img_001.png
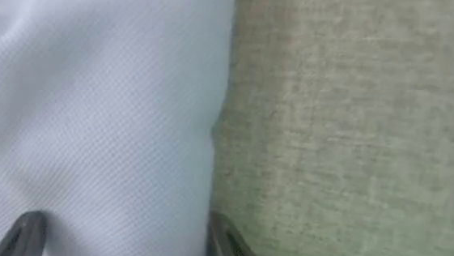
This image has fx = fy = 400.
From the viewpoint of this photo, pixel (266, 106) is 10.1 cm away.
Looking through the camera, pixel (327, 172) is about 9.4 cm away.
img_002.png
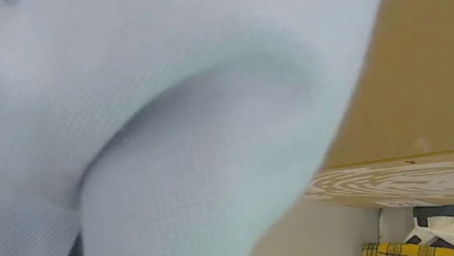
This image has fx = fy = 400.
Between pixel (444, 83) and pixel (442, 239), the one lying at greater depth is pixel (442, 239).
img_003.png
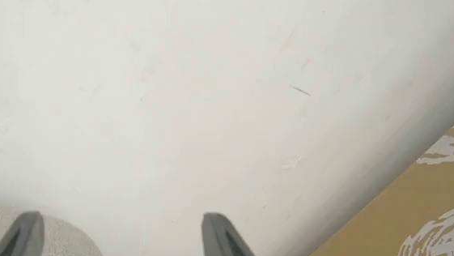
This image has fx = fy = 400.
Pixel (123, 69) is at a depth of 50.7 cm.
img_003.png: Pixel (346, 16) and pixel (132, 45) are 27.6 cm apart.
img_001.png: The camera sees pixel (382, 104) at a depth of 9.4 cm.
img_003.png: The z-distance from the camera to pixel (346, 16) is 58.8 cm.
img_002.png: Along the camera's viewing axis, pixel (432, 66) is 61.5 cm out.
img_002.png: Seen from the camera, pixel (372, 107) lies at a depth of 65.9 cm.
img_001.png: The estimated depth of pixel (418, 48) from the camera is 9.4 cm.
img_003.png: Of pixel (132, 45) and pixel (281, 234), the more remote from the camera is pixel (281, 234).
